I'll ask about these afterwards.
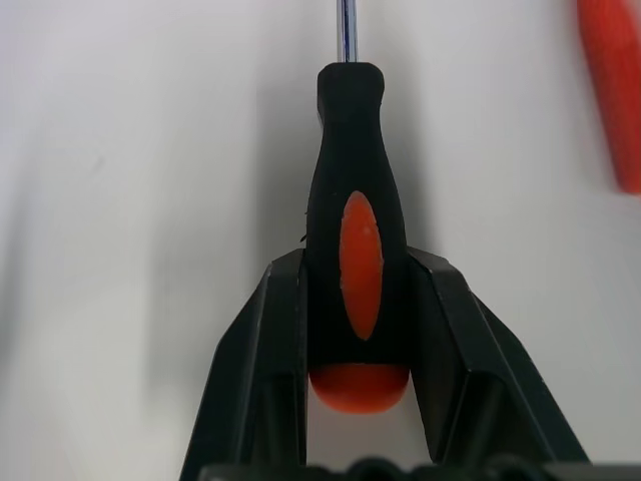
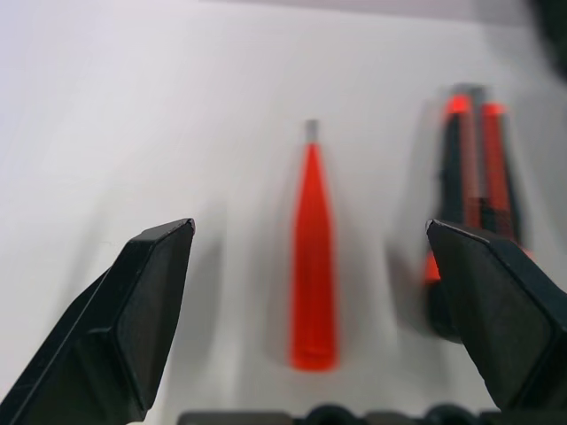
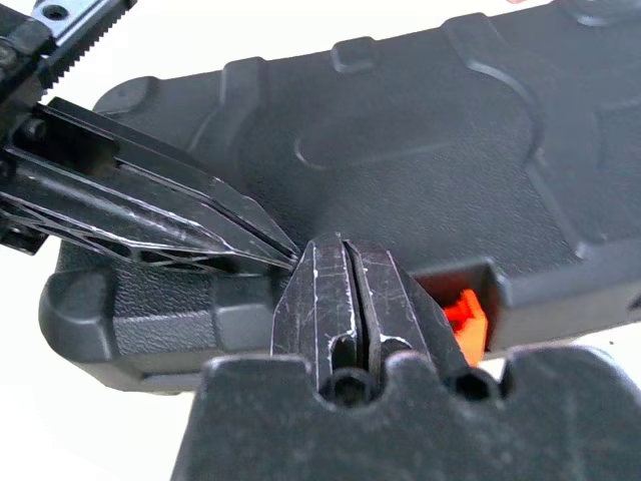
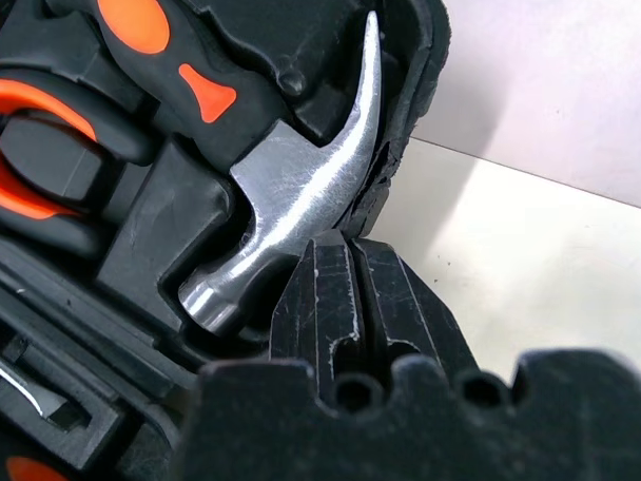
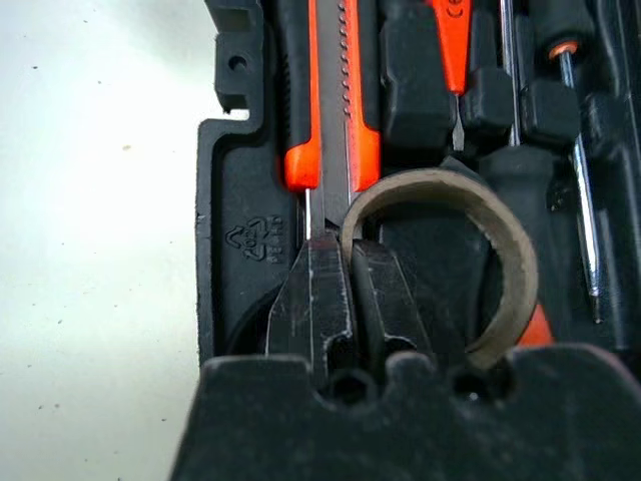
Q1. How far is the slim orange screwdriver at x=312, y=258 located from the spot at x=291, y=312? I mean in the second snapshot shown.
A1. 2.2 centimetres

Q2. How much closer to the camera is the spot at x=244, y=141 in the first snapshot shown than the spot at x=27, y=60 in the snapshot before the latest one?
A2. 3.1 centimetres

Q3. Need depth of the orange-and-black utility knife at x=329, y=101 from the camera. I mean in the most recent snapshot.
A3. 12.1 centimetres

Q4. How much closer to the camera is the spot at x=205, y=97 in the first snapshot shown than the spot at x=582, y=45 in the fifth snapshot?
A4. 2.1 centimetres

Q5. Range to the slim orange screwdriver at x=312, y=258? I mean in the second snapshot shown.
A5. 13.5 centimetres

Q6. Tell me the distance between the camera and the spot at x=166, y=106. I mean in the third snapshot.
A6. 17.9 centimetres

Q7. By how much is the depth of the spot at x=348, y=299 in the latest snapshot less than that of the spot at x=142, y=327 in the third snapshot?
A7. 4.0 centimetres

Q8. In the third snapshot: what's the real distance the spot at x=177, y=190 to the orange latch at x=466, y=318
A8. 8.8 centimetres

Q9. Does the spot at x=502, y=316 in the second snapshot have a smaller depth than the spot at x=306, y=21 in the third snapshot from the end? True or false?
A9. True

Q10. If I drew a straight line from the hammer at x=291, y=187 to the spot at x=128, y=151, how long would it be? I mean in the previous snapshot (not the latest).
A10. 5.9 centimetres

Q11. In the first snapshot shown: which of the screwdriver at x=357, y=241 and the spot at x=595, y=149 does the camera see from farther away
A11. The spot at x=595, y=149

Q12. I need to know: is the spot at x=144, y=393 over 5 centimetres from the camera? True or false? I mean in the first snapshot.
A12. True

